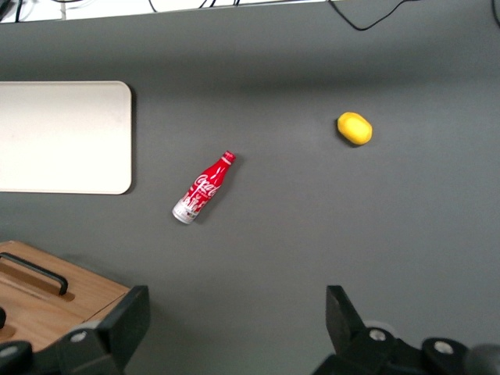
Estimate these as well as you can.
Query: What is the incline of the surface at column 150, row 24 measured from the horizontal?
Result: approximately 0°
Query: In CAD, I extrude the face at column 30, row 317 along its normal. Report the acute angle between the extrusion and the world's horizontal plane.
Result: approximately 3°
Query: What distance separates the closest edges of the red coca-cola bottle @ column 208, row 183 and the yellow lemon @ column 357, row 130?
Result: approximately 9.3 inches
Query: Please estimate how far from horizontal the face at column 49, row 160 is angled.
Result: approximately 0°
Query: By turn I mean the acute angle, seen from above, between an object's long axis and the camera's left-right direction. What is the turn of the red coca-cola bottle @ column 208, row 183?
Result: approximately 50°
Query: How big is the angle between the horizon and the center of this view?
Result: approximately 84°
